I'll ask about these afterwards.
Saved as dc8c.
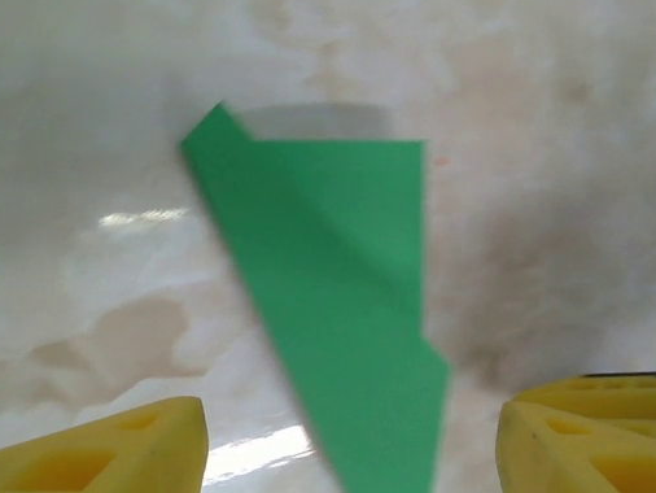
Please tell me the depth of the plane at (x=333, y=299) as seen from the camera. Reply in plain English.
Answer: Roughly 17.6 cm from the viewpoint.
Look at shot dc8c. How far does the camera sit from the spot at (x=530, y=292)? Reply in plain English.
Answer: 22.5 cm.
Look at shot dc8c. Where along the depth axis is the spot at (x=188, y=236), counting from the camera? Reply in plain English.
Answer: About 15.1 cm from the camera.
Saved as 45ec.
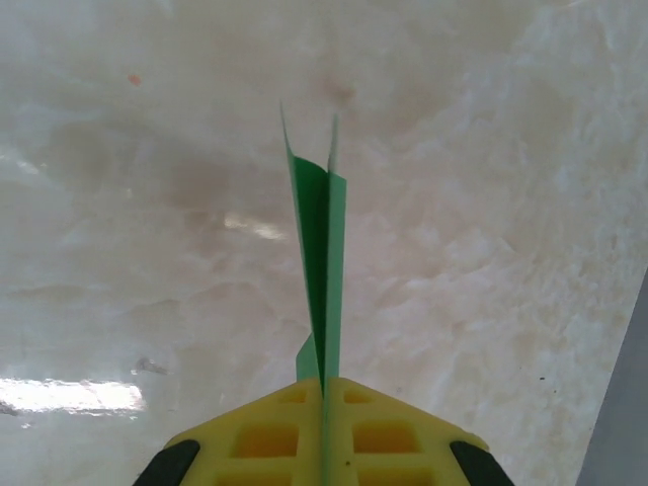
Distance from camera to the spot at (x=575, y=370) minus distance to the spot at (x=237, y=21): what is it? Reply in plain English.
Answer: It's 21.3 cm farther away.
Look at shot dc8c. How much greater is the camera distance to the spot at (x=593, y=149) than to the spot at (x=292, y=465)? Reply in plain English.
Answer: Roughly 6.2 cm farther from the camera.
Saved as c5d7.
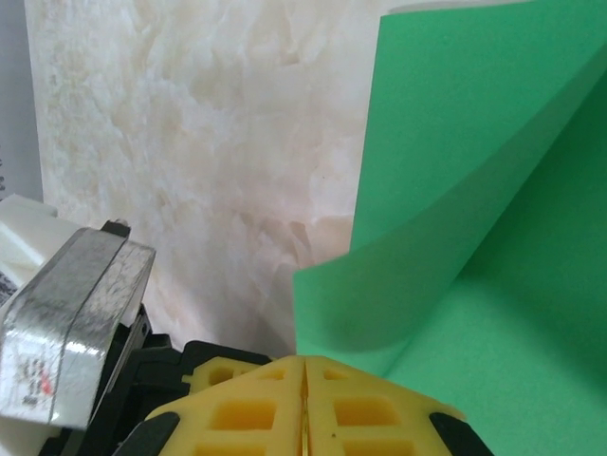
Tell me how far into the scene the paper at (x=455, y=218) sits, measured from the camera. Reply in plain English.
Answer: Close to 10.9 cm.
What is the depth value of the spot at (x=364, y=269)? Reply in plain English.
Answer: I'd say 13.6 cm.
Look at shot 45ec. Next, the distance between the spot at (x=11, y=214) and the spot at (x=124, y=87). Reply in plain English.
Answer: About 6.1 cm, straight-line.
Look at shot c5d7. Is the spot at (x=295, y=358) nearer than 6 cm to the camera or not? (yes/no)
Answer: no
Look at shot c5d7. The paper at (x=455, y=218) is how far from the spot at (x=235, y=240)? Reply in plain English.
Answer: About 11.7 cm.
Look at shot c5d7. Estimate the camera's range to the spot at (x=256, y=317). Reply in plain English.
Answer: That's 19.1 cm.
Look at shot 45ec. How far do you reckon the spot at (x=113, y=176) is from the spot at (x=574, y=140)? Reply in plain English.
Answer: About 31.6 cm, straight-line.
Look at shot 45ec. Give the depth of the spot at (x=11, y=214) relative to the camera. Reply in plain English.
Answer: Around 14.0 cm.
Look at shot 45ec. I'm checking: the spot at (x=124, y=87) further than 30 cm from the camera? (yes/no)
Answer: no
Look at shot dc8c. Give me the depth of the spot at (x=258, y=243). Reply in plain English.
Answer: Looks like 16.0 cm.
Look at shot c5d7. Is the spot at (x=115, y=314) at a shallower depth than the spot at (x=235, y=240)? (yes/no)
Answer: yes
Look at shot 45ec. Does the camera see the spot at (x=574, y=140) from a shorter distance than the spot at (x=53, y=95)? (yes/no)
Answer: no
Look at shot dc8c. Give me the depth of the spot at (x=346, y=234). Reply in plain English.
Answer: 17.6 cm from the camera.
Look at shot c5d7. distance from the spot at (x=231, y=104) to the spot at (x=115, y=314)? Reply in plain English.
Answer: I get 12.3 cm.
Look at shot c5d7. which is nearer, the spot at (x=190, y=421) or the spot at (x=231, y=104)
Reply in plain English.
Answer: The spot at (x=190, y=421) is closest.
